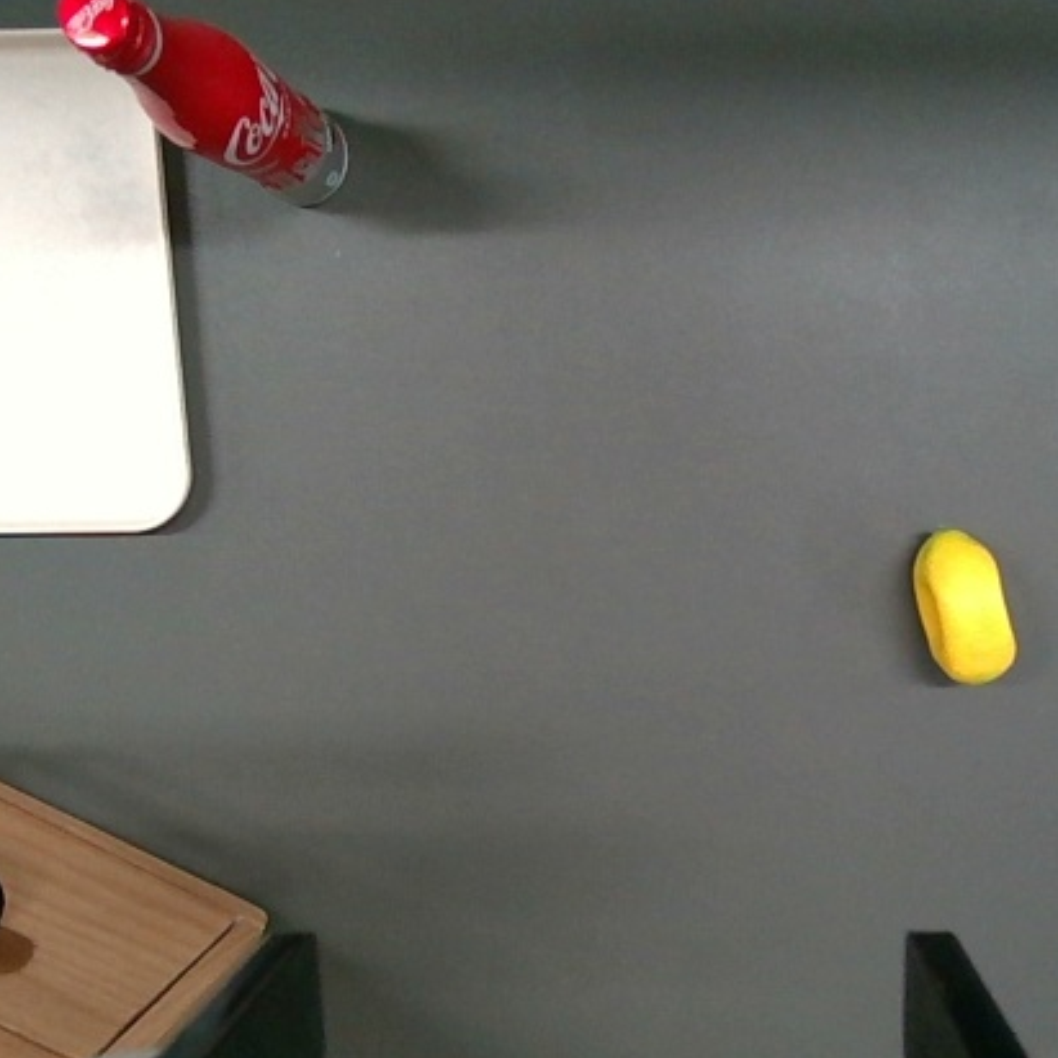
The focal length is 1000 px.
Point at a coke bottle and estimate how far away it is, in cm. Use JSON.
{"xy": [207, 93], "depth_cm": 40.8}
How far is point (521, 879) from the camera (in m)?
0.600
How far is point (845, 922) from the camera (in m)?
0.599
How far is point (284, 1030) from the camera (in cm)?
13.1
